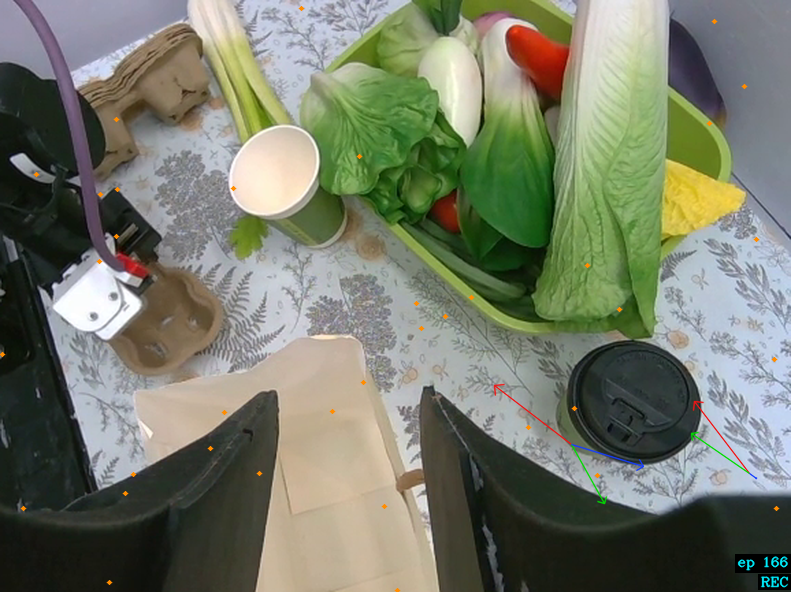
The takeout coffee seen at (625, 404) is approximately 90 mm in width.
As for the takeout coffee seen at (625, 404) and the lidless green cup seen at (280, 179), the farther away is the lidless green cup.
